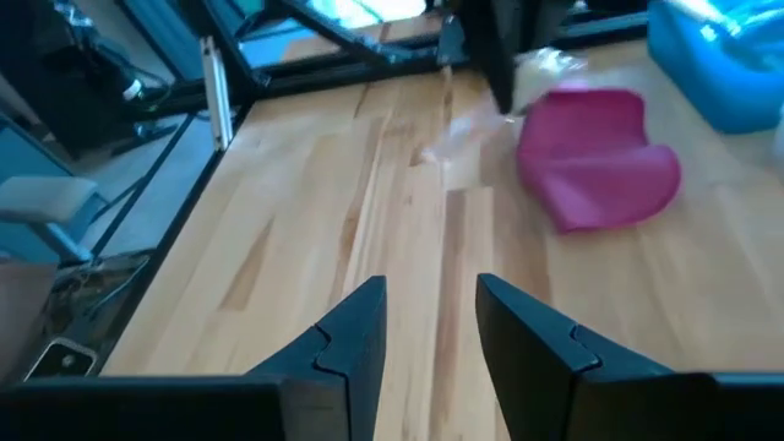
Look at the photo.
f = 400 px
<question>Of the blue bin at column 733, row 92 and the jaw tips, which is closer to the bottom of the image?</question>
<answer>the jaw tips</answer>
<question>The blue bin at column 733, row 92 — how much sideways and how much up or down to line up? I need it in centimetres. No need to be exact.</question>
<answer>26 centimetres to the right, 4 centimetres up</answer>
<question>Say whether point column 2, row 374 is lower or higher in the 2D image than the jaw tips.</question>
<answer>lower</answer>
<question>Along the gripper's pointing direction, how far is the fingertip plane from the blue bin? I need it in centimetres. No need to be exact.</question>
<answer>25 centimetres</answer>
